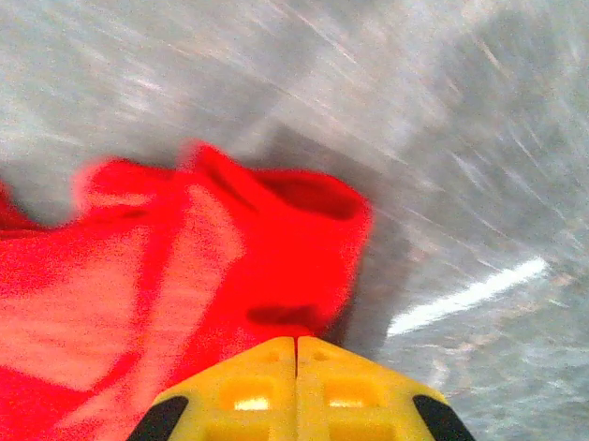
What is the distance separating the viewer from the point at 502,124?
0.107m

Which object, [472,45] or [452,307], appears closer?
[472,45]

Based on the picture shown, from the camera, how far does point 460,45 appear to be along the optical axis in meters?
0.104

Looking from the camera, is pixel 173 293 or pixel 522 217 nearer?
pixel 522 217

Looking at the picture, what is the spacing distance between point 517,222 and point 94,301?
0.629ft

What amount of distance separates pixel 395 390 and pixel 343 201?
0.247ft

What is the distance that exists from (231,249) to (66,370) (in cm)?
15.3

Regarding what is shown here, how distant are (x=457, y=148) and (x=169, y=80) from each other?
11.6cm

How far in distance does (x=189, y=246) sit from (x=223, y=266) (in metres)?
0.018

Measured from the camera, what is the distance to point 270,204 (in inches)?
5.13

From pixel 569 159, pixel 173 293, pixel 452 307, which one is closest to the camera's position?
pixel 569 159

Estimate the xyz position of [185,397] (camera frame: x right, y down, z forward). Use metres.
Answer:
(-0.019, 0.031, 0.064)

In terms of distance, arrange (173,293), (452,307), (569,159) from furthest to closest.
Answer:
(173,293) > (452,307) > (569,159)

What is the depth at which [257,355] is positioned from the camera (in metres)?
0.080

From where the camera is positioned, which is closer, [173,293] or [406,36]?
[406,36]

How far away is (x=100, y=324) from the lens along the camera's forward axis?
7.54 inches

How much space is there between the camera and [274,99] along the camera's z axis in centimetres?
13.5

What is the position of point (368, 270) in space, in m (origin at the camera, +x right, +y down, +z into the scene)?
(0.029, 0.020, 0.144)

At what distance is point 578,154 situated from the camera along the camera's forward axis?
4.00 inches

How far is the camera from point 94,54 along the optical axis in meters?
0.165

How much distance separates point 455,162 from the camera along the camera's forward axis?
0.116m

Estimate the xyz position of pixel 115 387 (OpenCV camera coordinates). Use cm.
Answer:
(-10.1, 9.4, 20.6)

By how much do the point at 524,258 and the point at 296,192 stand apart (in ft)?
0.262
